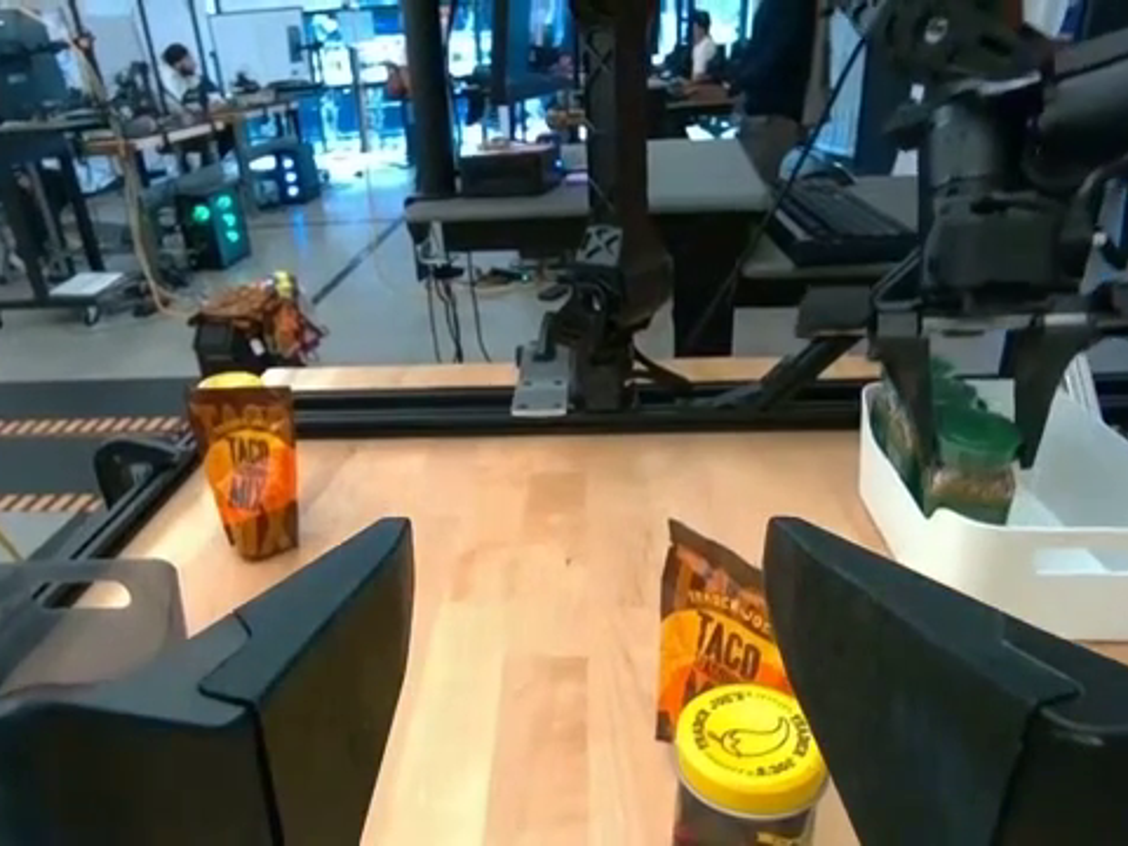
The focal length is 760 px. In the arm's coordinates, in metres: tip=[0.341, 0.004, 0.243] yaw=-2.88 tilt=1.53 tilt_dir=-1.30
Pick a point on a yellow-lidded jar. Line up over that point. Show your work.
Yellow-lidded jar: at (746, 753)
Spot straight below the gripper: below the picture
Gap right in the picture ≈ 0.055 m
Gap up in the picture ≈ 0.095 m
Picture right, in the arm's axes = (cos(yaw), sin(yaw)) = (cos(-2.88), sin(-2.88)) = (-0.966, -0.259)
Picture up, in the arm's axes = (-sin(yaw), cos(yaw)) = (0.259, -0.966)
Move = gap right * picture right + gap up * picture up = 0.055 * (-0.966, -0.259) + 0.095 * (0.259, -0.966) = (-0.029, -0.106) m
New position = tip + move = (0.341, 0.004) + (-0.029, -0.106) = (0.312, -0.102) m
Length of the move = sqrt((-0.029)^2 + (-0.106)^2) = 0.110 m
Lined up to begin with (within 0.02 m)? 0.110 >= 0.02, so no
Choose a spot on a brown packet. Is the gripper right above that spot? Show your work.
Brown packet: at (722, 616)
Spot straight below the gripper: below the picture
Gap right in the picture ≈ 0.069 m
Gap up in the picture ≈ 0.182 m
Picture right, in the arm's axes = (cos(yaw), sin(yaw)) = (cos(-2.88), sin(-2.88)) = (-0.966, -0.259)
Picture up, in the arm's axes = (-sin(yaw), cos(yaw)) = (0.259, -0.966)
Move = gap right * picture right + gap up * picture up = 0.069 * (-0.966, -0.259) + 0.182 * (0.259, -0.966) = (-0.020, -0.194) m
New position = tip + move = (0.341, 0.004) + (-0.020, -0.194) = (0.321, -0.190) m
Length of the move = sqrt((-0.020)^2 + (-0.194)^2) = 0.195 m
Lined up (within 0.02 m)? 0.195 >= 0.02, so no
